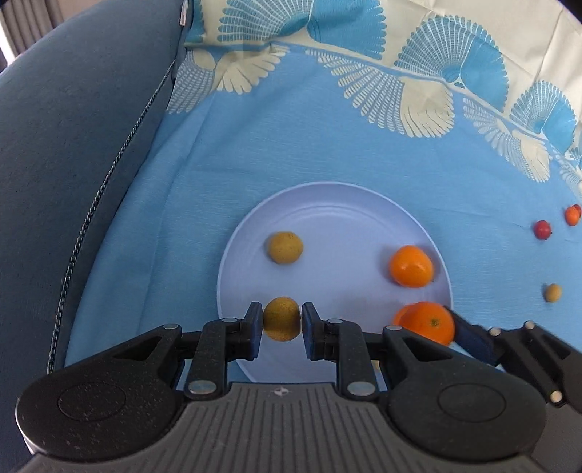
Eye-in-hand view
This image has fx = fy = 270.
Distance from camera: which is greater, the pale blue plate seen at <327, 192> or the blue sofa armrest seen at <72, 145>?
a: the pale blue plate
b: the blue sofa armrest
a
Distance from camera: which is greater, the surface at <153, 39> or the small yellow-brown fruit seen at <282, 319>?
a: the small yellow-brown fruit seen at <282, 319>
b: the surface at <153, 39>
b
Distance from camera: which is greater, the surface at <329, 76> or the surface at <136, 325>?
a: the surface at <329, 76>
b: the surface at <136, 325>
a
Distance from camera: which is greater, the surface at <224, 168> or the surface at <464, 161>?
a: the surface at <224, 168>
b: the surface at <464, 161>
b
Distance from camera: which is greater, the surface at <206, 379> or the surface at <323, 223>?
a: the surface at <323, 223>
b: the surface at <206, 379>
a
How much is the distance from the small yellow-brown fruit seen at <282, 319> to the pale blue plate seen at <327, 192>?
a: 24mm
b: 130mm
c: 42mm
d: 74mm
b
